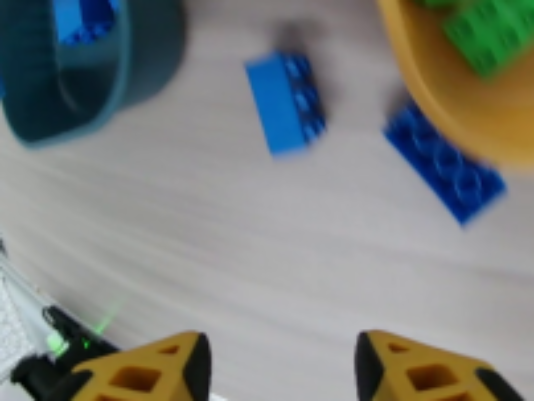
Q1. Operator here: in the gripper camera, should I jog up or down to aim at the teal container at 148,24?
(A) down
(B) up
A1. (B)

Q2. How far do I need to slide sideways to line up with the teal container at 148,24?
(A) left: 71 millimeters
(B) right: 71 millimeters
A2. (A)

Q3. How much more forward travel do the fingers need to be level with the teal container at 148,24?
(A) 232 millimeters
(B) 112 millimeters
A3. (B)

